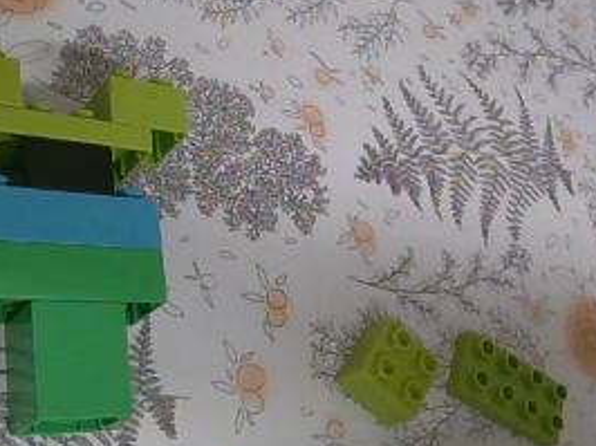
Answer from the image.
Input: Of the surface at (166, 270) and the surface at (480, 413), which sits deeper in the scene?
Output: the surface at (480, 413)
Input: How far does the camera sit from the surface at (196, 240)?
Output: 354 millimetres
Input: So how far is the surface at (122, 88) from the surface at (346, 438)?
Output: 166 millimetres
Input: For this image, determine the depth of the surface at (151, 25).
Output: 381 millimetres
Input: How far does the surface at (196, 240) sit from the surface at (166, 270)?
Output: 19 millimetres
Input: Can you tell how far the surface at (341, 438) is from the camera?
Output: 356 millimetres
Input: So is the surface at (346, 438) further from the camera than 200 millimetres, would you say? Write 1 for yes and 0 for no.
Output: 1
